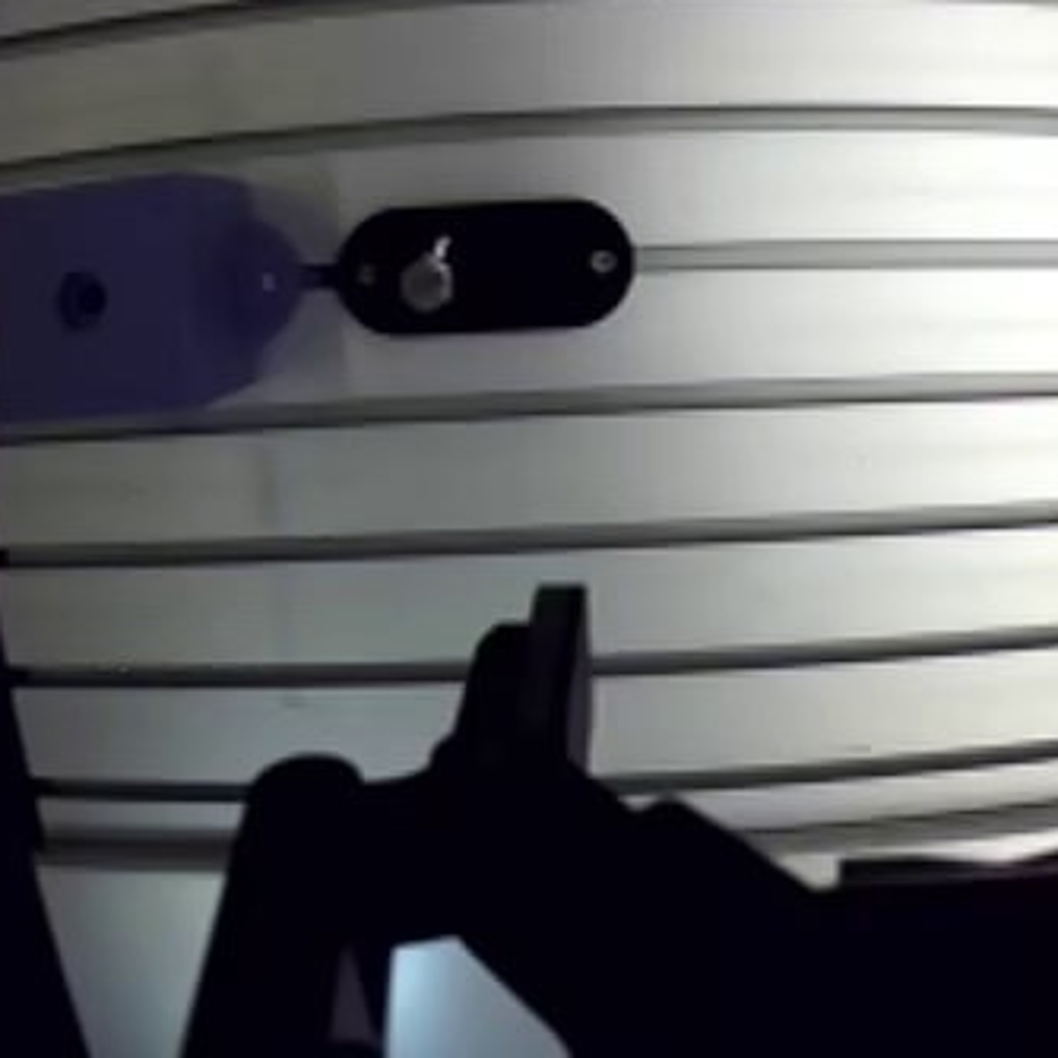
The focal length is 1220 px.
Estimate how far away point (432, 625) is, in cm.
44.9
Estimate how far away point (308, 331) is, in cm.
42.7
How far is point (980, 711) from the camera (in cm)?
47.0
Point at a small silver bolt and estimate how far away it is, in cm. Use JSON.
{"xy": [422, 267], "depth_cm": 37.4}
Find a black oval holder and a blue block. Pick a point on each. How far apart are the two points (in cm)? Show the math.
Black oval holder: pixel (524, 267), depth ≈ 41.5 cm
Blue block: pixel (125, 299), depth ≈ 35.2 cm
Offset in the image plane ≈ 12.1 cm
Depth offset = 41.5 − 35.2 = 6.3 cm
Straight-line distance = √(offset in the image plane² + depth offset²) = √(12.1² + 6.3²) = 13.6 cm
